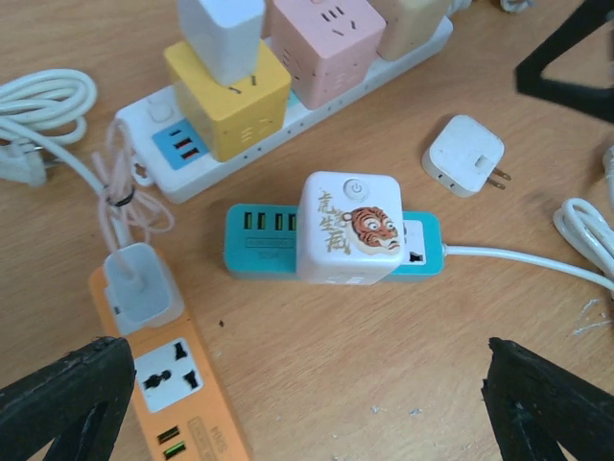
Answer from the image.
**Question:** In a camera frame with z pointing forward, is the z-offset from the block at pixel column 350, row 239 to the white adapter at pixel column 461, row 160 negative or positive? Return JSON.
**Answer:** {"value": "positive"}

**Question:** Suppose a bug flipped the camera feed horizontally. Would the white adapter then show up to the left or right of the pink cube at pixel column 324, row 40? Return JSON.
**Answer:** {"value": "left"}

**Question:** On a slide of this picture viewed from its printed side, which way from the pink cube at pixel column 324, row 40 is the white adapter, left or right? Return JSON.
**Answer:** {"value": "right"}

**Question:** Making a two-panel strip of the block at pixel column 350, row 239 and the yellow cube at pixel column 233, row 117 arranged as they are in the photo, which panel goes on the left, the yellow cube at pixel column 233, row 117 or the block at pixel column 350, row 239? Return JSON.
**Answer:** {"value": "the yellow cube"}

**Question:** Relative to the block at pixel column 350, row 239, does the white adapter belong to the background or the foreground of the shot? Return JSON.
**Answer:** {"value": "the background"}

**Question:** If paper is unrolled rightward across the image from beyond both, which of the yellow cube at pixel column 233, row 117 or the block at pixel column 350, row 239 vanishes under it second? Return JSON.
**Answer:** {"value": "the block"}

